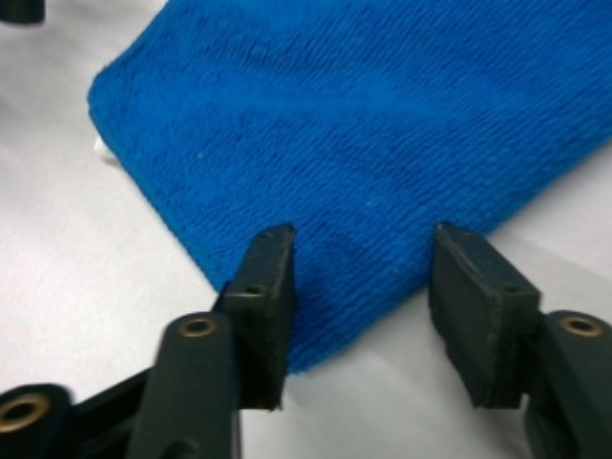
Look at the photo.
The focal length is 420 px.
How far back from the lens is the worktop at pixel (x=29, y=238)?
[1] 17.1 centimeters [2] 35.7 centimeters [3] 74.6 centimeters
1
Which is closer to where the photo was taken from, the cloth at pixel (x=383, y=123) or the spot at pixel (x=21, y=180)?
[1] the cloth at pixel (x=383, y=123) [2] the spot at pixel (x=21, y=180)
1
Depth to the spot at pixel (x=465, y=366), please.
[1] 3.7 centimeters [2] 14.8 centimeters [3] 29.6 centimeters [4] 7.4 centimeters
4
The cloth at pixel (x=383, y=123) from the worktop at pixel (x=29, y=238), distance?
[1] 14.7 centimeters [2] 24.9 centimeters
1
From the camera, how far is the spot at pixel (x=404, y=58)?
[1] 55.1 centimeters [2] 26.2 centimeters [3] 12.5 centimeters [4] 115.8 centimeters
3
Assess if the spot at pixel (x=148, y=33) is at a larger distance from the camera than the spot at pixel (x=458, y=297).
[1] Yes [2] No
1
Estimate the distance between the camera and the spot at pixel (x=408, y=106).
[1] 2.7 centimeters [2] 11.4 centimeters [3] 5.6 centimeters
2
